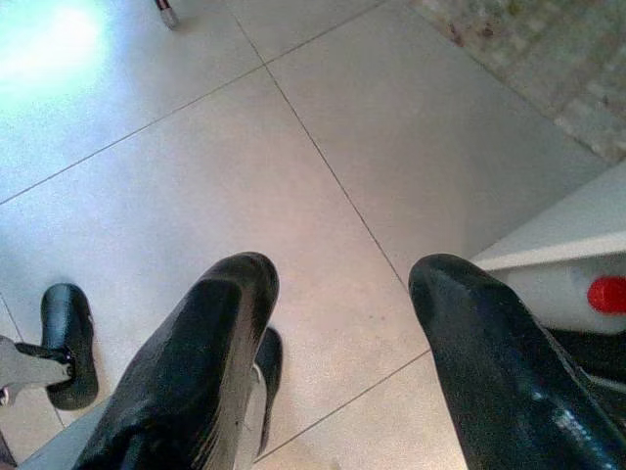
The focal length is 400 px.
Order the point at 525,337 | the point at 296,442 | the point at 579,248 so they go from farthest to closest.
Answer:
the point at 296,442
the point at 579,248
the point at 525,337

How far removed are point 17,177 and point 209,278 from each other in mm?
791

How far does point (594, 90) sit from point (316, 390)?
0.76 meters

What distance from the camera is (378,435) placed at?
64.1cm

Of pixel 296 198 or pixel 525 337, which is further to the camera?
pixel 296 198

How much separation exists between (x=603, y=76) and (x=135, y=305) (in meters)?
0.96

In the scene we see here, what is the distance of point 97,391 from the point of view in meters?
0.63

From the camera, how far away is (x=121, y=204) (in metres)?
0.68

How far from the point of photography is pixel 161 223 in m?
0.68

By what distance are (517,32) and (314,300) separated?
25.54 inches

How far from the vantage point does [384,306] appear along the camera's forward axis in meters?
0.67

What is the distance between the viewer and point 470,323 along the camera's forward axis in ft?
0.23

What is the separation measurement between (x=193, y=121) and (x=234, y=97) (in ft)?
0.28

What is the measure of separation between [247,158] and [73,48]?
15.24 inches

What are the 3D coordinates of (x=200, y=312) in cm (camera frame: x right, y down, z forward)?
(-1.9, 1.4, 6.7)

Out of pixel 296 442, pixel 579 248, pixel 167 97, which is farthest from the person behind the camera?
pixel 167 97

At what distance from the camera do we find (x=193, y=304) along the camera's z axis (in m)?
0.07

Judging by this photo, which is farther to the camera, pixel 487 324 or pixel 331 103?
pixel 331 103

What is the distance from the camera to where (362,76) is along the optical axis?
2.420ft

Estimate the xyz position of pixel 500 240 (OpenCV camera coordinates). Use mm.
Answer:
(319, 13, 673)

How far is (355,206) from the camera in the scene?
0.70m

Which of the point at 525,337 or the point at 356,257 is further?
the point at 356,257

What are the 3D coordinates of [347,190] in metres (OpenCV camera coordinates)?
(0.061, -0.074, 0.699)
